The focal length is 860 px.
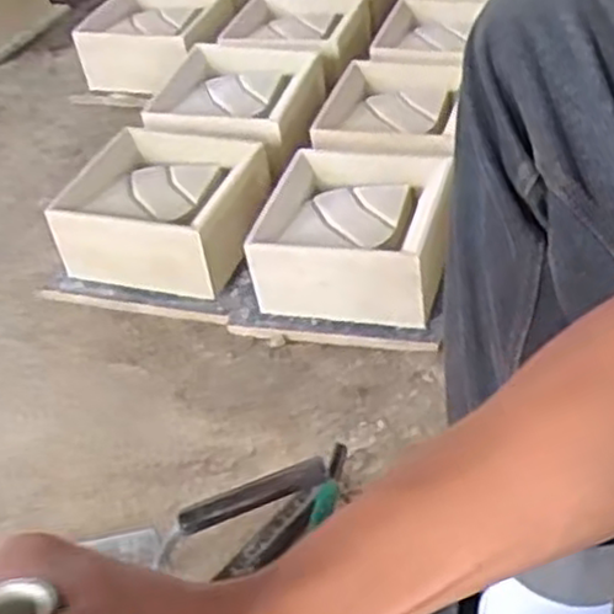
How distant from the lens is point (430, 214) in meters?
0.953

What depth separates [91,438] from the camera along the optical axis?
91.2cm

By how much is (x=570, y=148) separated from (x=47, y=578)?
330 mm

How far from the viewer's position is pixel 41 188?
127.9cm

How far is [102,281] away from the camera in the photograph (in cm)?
108.2

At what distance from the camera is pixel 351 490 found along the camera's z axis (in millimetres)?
818

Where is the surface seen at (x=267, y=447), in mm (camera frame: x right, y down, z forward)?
(-38, 141, 868)

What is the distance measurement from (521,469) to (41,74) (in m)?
1.457

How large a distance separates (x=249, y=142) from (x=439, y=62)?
328mm

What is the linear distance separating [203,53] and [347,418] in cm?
64.2

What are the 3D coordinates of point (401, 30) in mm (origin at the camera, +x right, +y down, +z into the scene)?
(155, -448, 1388)

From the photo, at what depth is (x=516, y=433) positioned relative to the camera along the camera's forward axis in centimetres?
30.3

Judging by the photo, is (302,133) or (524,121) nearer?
(524,121)

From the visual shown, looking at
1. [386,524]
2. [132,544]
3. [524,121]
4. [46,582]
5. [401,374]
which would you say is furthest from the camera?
[401,374]

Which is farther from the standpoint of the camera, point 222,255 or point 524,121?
point 222,255

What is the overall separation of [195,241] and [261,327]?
12.3 centimetres

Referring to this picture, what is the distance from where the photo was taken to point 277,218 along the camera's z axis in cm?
102.5

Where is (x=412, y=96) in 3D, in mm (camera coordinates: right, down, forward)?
(153, -301, 1223)

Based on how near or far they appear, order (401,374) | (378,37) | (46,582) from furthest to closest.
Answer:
(378,37)
(401,374)
(46,582)

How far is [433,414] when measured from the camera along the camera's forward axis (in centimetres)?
88.2

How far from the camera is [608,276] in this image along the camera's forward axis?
17.02 inches

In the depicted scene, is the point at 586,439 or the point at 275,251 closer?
the point at 586,439

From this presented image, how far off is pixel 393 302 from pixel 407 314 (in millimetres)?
24
